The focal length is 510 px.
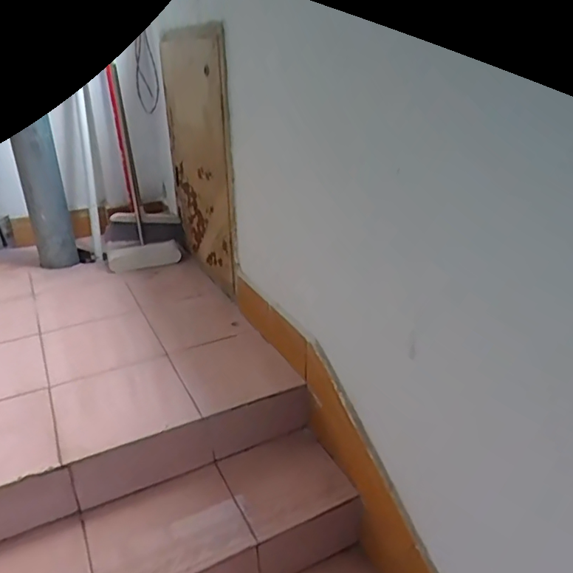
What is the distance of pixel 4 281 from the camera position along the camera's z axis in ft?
5.456

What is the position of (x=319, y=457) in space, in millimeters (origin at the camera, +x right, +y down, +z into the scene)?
(74, 383, 1144)

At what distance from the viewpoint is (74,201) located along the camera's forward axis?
75.20 inches

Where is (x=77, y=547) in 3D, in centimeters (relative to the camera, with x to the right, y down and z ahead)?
(-41.1, 51.4, 100.5)

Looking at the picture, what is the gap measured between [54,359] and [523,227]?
1.202m

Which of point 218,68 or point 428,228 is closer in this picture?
point 428,228

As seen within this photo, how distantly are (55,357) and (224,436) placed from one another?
1.661 ft

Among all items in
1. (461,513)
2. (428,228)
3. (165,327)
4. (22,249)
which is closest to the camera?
(428,228)

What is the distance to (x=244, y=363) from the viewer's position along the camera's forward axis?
1402 mm

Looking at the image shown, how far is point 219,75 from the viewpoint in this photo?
48.33 inches

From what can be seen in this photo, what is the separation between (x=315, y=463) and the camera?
1.138 meters

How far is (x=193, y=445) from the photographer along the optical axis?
1.102 meters

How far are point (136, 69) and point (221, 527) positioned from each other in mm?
1498

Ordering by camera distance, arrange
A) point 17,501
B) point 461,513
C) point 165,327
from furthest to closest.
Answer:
point 165,327 > point 17,501 > point 461,513

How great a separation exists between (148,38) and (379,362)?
1362mm

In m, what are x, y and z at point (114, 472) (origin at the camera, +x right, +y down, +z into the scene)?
(-0.352, 0.380, 1.043)

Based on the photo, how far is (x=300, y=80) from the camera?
2.606ft

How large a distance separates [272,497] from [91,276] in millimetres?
973

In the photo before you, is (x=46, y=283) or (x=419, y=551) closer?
(x=419, y=551)

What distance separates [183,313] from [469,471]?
97.3 centimetres

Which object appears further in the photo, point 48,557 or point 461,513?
point 48,557

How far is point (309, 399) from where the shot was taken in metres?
1.166

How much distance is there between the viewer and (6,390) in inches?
46.49
